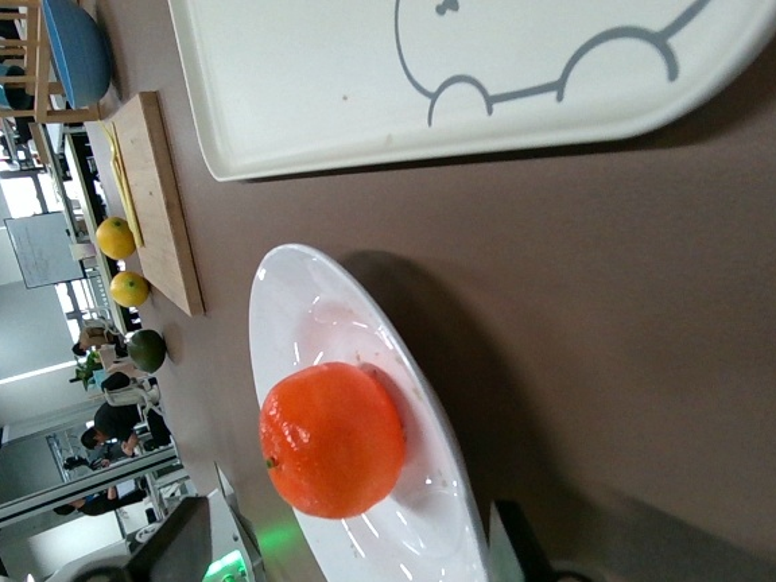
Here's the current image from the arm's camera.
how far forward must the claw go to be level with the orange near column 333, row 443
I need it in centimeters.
Looks like 5.8 cm.
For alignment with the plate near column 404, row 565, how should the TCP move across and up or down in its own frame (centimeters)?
It's 2.0 cm to the right and 7.8 cm down in the gripper's frame.
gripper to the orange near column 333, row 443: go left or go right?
Hmm, left.
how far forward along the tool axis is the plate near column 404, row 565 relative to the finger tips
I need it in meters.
0.099 m more.
